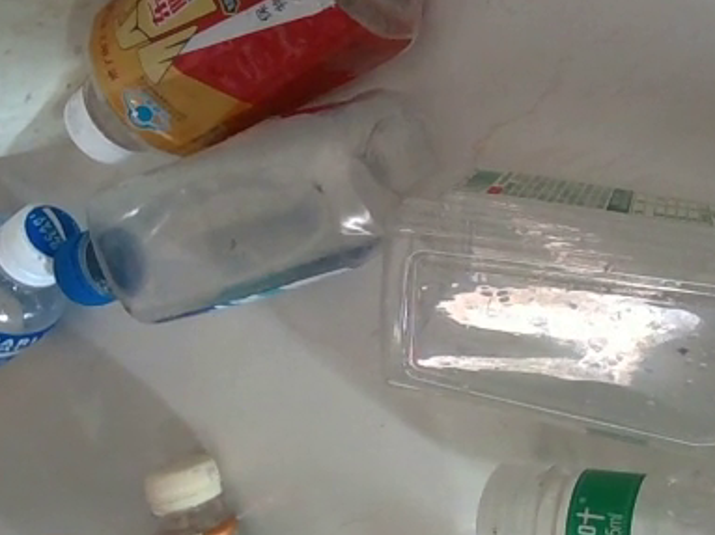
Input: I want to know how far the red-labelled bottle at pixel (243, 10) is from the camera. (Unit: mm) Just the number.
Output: 205
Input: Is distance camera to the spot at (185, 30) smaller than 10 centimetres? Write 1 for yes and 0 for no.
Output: 0
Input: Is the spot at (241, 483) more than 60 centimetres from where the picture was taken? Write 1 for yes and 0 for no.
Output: 0
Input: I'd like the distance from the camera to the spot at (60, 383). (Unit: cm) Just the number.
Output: 38.4
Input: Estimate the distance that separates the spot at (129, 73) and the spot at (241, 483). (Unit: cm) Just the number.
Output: 18.8
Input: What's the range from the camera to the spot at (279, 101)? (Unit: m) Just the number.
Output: 0.231
